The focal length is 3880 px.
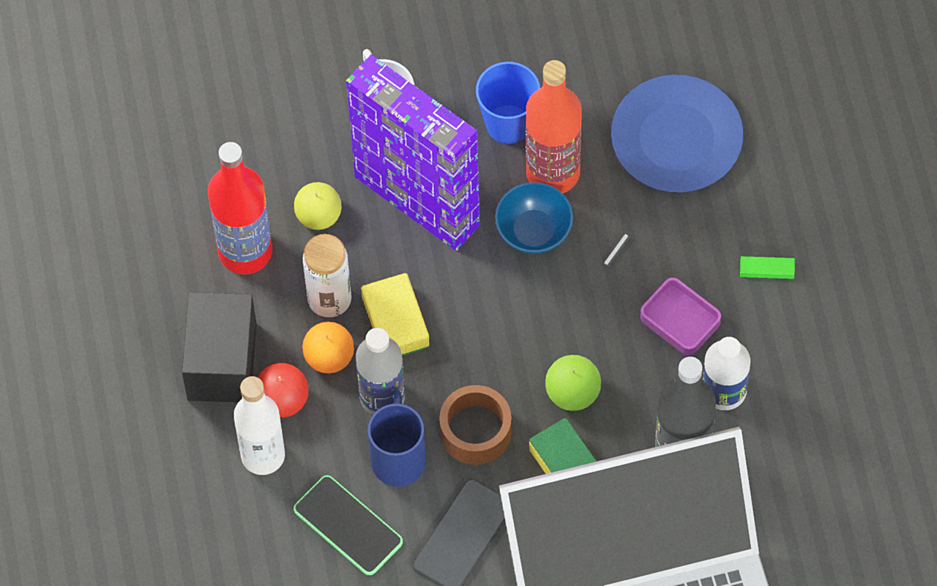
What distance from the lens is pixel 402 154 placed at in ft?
17.321

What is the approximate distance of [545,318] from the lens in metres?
5.379

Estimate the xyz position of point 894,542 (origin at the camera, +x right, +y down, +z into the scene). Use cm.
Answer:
(57.5, 33.6, 523.2)

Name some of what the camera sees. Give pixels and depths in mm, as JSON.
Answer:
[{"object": "cup", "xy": [506, 99], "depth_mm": 5504}]

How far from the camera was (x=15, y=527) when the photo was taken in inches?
207.05

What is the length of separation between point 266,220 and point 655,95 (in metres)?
0.604

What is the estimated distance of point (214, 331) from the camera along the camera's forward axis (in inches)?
207.50

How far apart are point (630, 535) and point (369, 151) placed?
0.657 metres

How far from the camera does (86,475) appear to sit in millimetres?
5289

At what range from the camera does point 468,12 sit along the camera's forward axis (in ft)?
18.318

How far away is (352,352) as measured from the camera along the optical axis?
5.320 metres

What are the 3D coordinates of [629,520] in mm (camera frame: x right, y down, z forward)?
(214, 302, 5147)

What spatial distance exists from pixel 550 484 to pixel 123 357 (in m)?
0.665

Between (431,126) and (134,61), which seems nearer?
(431,126)

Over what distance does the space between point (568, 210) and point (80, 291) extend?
2.265ft

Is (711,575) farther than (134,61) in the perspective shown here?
No

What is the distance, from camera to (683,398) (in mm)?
5070

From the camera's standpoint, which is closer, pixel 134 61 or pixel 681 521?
pixel 681 521
